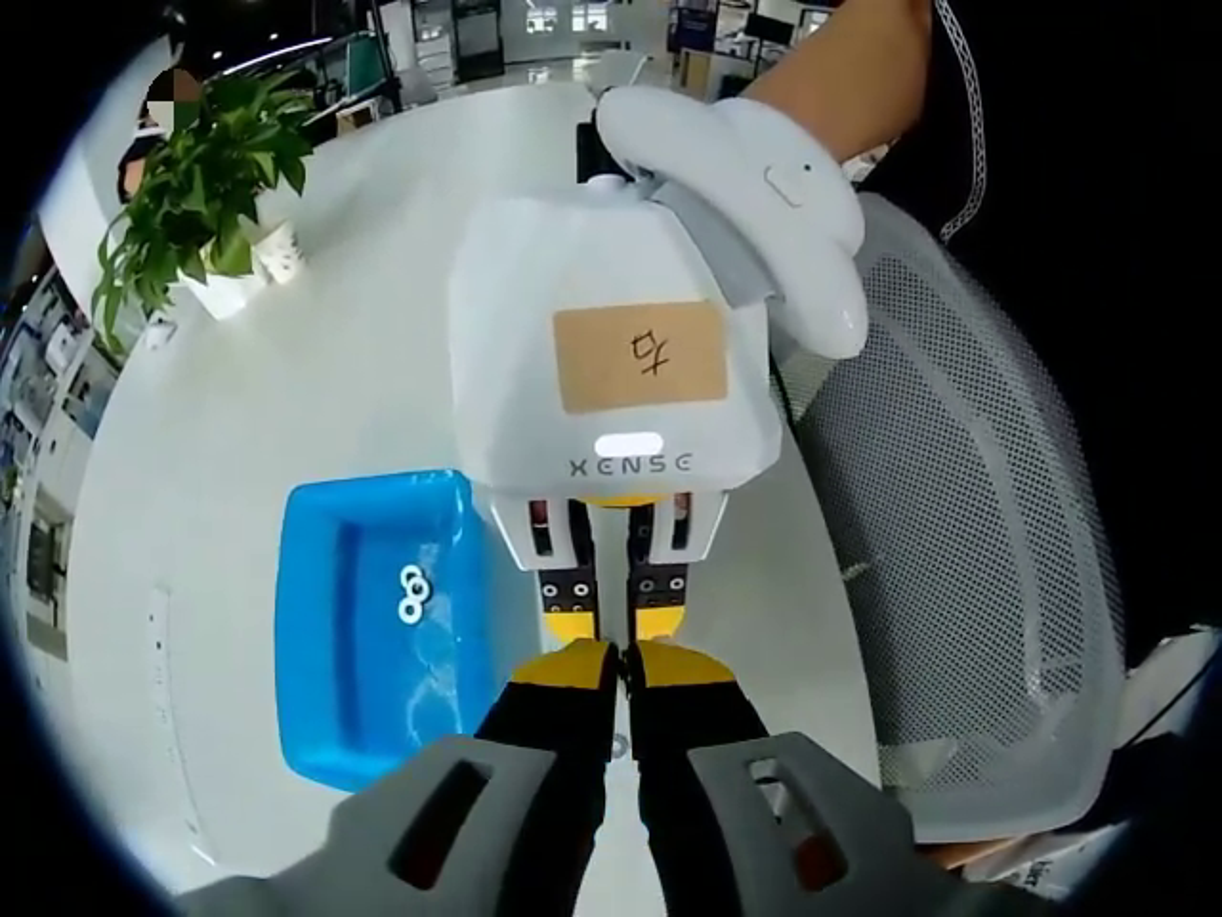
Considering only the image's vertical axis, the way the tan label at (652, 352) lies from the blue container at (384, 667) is up.
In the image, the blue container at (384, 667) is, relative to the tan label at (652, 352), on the left.
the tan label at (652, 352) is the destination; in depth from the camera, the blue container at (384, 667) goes closer
